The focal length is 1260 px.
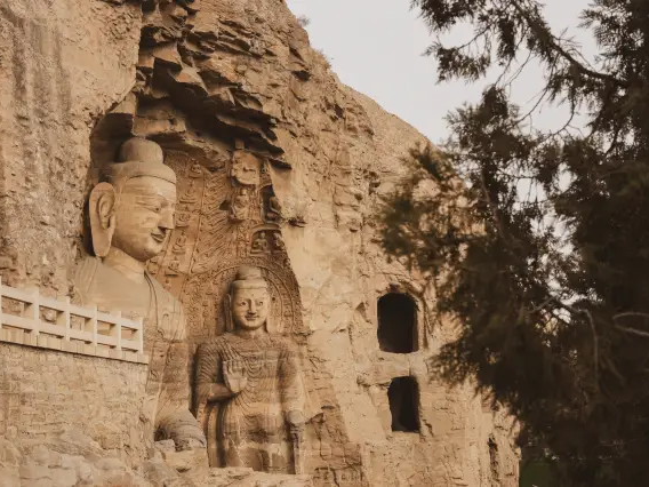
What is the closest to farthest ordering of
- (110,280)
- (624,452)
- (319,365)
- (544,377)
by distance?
1. (544,377)
2. (624,452)
3. (110,280)
4. (319,365)

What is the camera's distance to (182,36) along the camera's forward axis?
16215mm

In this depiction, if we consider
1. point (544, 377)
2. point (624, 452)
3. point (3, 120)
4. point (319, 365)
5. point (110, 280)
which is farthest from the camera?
point (319, 365)

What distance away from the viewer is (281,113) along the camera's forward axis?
17765 mm

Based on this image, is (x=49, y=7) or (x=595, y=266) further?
(x=49, y=7)

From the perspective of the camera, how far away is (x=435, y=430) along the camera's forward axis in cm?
2202

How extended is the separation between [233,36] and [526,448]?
30.3 feet

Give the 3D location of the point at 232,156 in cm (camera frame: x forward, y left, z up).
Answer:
(1787, 130, 124)

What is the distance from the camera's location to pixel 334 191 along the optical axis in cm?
1977

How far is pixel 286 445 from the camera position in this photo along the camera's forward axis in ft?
58.7

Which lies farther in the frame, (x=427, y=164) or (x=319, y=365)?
(x=319, y=365)

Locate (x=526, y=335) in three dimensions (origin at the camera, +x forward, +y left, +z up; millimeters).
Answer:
(7655, -1224, -558)

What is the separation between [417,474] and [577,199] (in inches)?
541

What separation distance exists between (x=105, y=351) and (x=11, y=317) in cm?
187

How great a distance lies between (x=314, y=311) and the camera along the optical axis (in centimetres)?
1870

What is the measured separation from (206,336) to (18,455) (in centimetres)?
872

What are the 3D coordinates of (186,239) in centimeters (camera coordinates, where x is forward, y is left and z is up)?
(1818, 199, 6)

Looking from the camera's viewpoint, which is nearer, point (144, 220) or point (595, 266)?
point (595, 266)

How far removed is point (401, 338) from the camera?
2321 centimetres

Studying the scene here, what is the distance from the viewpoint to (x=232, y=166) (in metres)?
17.8

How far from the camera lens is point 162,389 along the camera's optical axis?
652 inches

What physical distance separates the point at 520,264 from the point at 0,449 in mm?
4093

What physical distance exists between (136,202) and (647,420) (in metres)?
8.73
